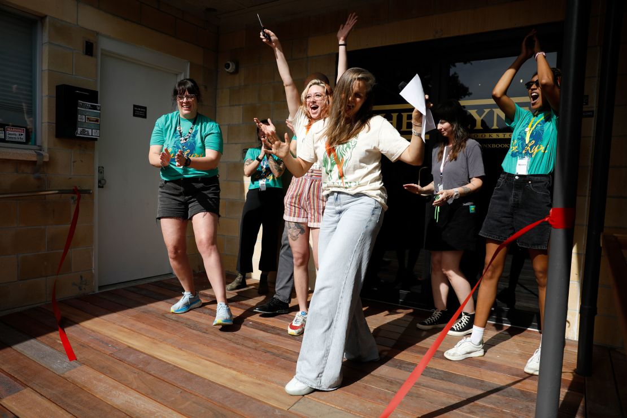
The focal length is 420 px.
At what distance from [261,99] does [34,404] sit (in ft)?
11.2

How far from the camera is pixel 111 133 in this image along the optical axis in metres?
4.05

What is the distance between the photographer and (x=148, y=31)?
4.25 m

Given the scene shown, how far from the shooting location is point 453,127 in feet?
10.2

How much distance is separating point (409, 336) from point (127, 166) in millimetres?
3103

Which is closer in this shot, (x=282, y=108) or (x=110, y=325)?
(x=110, y=325)

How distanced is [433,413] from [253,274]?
2965 mm

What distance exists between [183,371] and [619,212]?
307 centimetres

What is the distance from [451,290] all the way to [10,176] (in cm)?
363

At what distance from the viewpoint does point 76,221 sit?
362 centimetres

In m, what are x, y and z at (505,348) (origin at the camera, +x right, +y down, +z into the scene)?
(1.31, 0.96, 2.89)

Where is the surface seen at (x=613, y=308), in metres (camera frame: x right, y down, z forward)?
(2.11, 0.70, 2.97)

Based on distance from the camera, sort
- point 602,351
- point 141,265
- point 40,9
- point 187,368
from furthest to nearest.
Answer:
point 141,265 → point 40,9 → point 602,351 → point 187,368

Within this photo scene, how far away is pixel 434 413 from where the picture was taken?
2.02 m

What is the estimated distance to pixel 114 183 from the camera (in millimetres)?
4109

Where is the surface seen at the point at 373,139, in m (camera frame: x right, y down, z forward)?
(0.31, -0.36, 2.20)

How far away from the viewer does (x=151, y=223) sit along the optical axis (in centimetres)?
446

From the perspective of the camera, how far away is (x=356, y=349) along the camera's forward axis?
254cm

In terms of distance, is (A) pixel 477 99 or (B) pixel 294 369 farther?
(A) pixel 477 99

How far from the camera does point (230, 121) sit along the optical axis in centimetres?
486

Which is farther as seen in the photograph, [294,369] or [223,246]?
[223,246]

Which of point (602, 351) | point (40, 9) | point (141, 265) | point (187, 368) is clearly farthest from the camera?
point (141, 265)

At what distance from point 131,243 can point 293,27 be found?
2.76m
